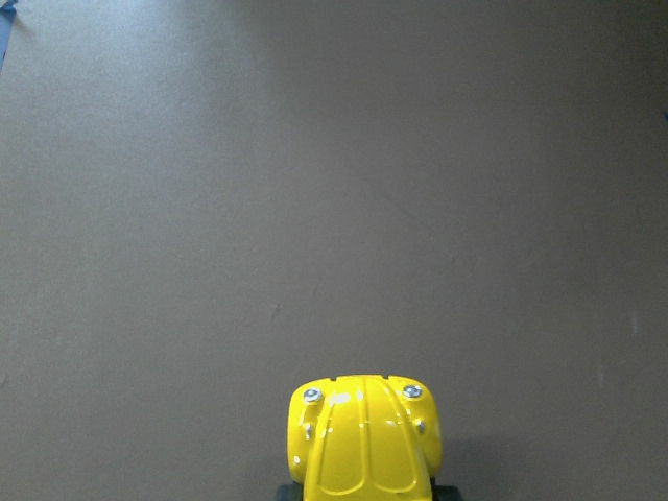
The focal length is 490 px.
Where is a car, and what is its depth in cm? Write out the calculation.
Location: (362, 430)
Opposite edges: (287, 437), (440, 437)
Apparent size = 440 - 287 = 153 px
Actual size ~ 4.7 cm
Depth = focal length * actual size / apparent size = 490 * 4.7 / 153 = 15.1 cm
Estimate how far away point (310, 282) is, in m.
0.240
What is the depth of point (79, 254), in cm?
24.3
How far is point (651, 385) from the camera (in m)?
0.224
